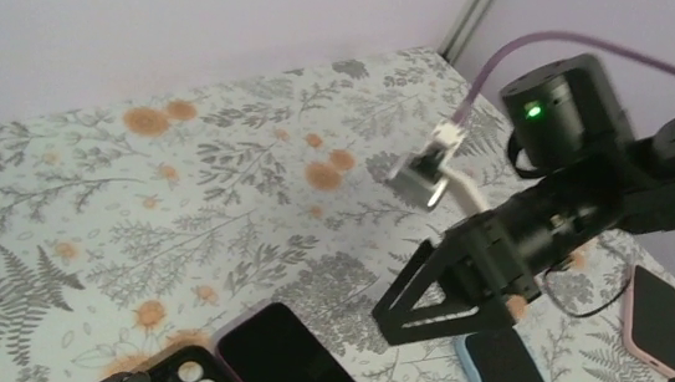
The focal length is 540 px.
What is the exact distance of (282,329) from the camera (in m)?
0.434

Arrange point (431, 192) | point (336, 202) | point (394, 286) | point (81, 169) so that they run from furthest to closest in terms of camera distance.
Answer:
point (336, 202) > point (81, 169) > point (394, 286) > point (431, 192)

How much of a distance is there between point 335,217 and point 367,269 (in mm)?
66

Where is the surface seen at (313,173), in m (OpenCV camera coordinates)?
(-0.023, -0.018, 0.581)

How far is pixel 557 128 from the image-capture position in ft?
1.123

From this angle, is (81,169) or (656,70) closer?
(81,169)

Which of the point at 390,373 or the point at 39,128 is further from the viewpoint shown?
the point at 39,128

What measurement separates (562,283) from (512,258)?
1.078 ft

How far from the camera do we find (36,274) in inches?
16.17

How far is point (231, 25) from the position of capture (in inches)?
22.52

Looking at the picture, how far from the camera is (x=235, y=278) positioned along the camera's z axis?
1.523ft

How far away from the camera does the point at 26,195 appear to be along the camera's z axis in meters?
0.451

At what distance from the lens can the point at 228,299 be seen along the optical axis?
1.468 ft

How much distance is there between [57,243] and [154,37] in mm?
207

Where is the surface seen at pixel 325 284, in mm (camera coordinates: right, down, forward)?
(-10, 84, 490)

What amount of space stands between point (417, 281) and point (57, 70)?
363 mm

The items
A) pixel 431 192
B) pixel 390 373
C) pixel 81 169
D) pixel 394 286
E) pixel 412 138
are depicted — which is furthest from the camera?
pixel 412 138

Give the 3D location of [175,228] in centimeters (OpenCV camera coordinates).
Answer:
(-13.6, 3.2, 47.8)

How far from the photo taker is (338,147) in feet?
2.049

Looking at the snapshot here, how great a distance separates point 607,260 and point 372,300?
1.189ft

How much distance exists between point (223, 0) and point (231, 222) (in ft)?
0.707

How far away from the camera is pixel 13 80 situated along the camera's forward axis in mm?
466
